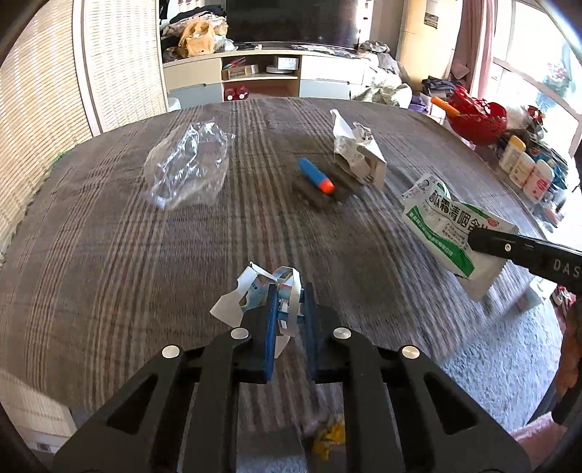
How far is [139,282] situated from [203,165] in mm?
126

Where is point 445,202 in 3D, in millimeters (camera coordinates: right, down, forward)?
(123, -26, 148)

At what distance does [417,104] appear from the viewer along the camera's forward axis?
4.012 ft

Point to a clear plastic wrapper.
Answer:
(186, 169)

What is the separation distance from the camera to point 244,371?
5.9 cm

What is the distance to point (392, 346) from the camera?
12.4 centimetres

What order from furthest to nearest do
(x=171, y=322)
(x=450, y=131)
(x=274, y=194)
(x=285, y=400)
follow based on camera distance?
(x=450, y=131) → (x=274, y=194) → (x=171, y=322) → (x=285, y=400)

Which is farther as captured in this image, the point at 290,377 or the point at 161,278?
the point at 161,278

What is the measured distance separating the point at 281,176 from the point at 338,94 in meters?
1.469

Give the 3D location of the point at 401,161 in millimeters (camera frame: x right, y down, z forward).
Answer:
(156, -104, 281)

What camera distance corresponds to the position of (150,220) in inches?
7.19

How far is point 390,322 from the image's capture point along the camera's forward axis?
0.445 feet

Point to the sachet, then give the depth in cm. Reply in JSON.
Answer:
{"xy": [450, 226], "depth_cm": 14.6}

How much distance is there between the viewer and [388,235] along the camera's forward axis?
18.6cm

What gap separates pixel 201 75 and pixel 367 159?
1.410 m

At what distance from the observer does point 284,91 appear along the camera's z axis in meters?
1.372

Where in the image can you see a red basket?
(476, 118)

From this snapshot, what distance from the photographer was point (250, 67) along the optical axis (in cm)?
117.9

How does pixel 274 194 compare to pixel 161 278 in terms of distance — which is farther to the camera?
pixel 274 194

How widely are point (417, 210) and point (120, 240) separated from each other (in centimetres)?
26.9
